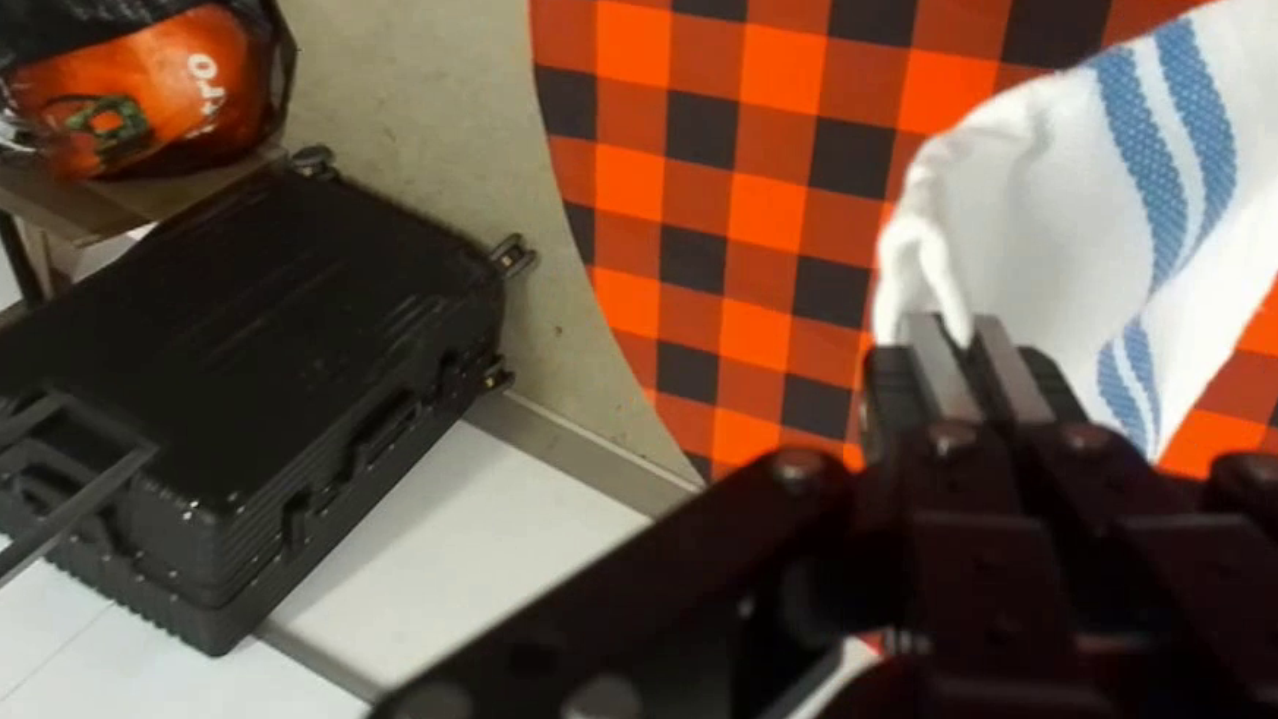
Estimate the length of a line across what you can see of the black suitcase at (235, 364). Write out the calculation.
True size ≈ 47.2 cm
Opposite edges: (126, 252), (374, 506)
Apparent size = √((374 - 126)² + (506 - 252)²) = 355 px
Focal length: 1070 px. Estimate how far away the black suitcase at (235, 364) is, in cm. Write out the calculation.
Depth = focal length × true size / apparent size = 1070 × 47.2 / 355 = 142.3 cm
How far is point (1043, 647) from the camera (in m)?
0.09
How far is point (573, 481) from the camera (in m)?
1.64
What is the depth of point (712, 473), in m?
0.68
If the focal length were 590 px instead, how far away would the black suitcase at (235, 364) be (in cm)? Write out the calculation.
Depth = focal length × true size / apparent size = 590 × 47.2 / 355 = 78.4 cm
